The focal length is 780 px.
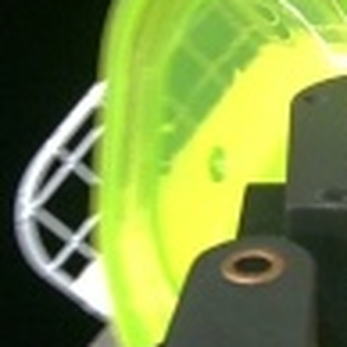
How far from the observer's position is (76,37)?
124.7 centimetres

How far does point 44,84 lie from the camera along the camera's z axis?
1243 millimetres

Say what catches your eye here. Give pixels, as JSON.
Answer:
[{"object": "round translucent green lid", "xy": [230, 76]}]

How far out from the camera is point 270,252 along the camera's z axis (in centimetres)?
7.4

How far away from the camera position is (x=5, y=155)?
124.2 cm
